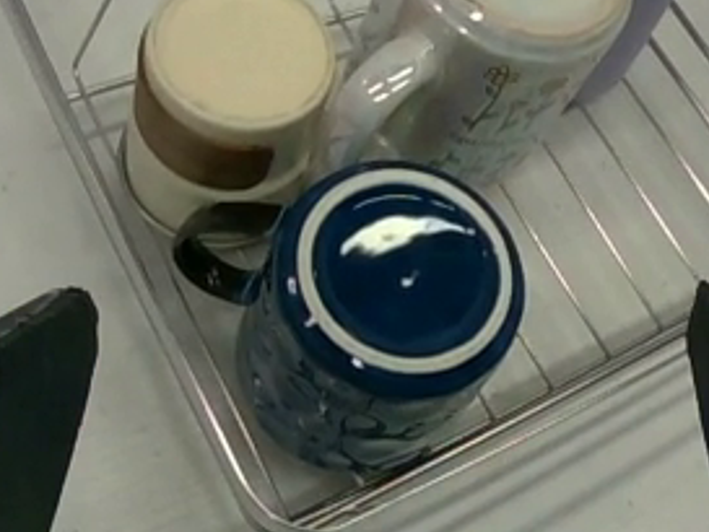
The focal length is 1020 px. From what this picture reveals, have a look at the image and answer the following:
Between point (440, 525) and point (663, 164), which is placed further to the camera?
point (663, 164)

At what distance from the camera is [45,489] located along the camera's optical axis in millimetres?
136

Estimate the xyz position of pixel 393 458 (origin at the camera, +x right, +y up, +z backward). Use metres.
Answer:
(0.014, -0.068, -0.365)

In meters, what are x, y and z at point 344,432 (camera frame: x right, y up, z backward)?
(-0.003, -0.055, -0.342)

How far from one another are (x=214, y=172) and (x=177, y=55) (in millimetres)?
42

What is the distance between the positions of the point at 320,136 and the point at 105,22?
6.74 inches

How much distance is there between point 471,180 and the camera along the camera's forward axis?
1.348 feet

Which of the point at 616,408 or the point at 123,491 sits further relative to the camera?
the point at 616,408

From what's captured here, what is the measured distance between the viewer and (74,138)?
39.0cm

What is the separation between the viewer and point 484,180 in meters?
0.415

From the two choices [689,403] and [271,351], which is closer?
[271,351]

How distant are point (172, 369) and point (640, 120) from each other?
0.261 meters

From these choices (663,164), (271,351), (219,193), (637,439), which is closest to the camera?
(271,351)

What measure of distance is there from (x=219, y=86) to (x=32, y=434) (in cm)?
21.6

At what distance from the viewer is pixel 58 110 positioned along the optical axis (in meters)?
0.396

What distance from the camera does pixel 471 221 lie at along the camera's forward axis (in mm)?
329

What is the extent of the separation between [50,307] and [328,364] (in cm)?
17.4

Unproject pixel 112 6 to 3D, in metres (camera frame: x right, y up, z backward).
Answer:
(-0.112, 0.121, -0.472)

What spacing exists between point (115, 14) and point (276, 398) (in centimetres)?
21.9

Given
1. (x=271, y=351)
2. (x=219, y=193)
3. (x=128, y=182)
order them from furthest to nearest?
(x=128, y=182), (x=219, y=193), (x=271, y=351)

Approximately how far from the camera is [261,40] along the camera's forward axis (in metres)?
0.344

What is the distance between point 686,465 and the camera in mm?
432

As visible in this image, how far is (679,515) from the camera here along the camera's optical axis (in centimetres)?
42.2
